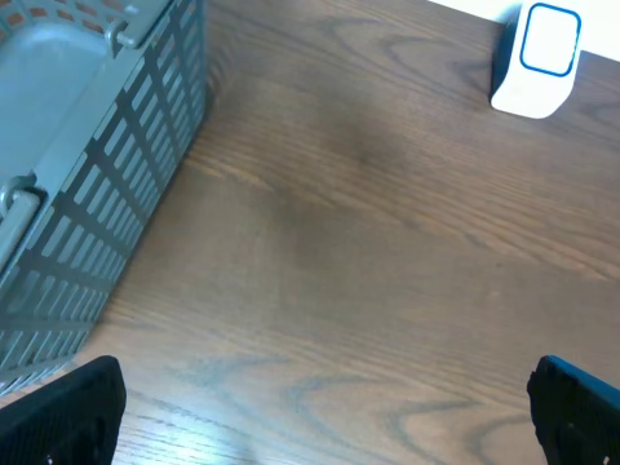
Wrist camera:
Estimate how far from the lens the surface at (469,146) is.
55.6 centimetres

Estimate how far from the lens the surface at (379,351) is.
47.5 centimetres

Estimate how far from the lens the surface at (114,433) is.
9.6 centimetres

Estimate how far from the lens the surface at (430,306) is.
49.4 centimetres

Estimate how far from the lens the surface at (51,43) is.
52.0 centimetres

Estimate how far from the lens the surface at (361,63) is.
57.1 centimetres

